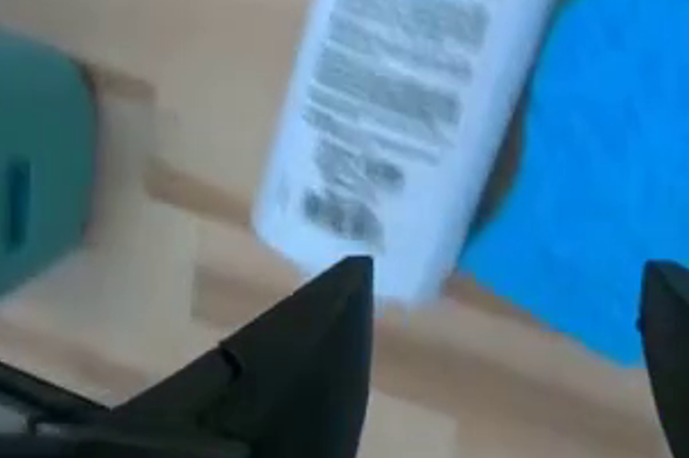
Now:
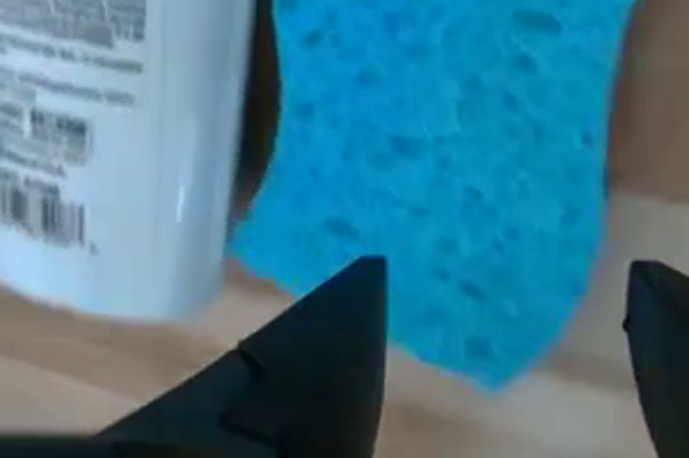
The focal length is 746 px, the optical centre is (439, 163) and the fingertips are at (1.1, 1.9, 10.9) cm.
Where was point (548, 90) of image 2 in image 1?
out of view
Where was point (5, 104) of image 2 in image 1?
[346, 150]
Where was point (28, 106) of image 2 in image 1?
[364, 154]
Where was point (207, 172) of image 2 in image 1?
[465, 210]
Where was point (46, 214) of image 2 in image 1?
[357, 224]
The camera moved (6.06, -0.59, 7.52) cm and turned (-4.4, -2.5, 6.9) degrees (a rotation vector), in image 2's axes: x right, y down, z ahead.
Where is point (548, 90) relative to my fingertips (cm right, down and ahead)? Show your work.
In image 1: out of view, so can't triangulate
Depth ~ 12.0 cm
Right of the camera = (x - centre x) * depth / focal length = (548 - 439) * 12.0 / 746 = 1.8 cm
Down from the camera = (y - centre y) * depth / focal length = (90 - 163) * 12.0 / 746 = -1.2 cm
From the fingertips = (right, down, depth) - fingertips = (1.8, -1.2, 12.0) - (1.1, 1.9, 10.9) = (0.7, -3.1, 1.1) cm
Between the fingers? no
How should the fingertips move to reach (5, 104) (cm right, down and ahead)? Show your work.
In image 1: (346, 150)
Lens distortion: small
With the camera's turn undone = (346, 150) rotated by (4.4, 2.5, -6.9) degrees = (374, 102)
Shift in x = 374 - 5 = 369 px
Pixels from centre = 374 - 439 = -65 px
Depth = (focal length * move right - pixels from centre * move ahead) / shift = (746 * 6.06 - (-65) * 7.52) / 369 = (4520.76 - (-488.8)) / 369 = 5009.56 / 369 = 13.6 cm
Right of the camera = (x - centre x) * depth / focal length = (5 - 439) * 13.6 / 746 = -7.9 cm
Down from the camera = (y - centre y) * depth / focal length = (104 - 163) * 13.6 / 746 = -1.1 cm
From the fingertips = (right, down, depth) - fingertips = (-7.9, -1.1, 13.6) - (1.1, 1.9, 10.9) = (-9.0, -3.0, 2.7) cm
Between the fingers? no
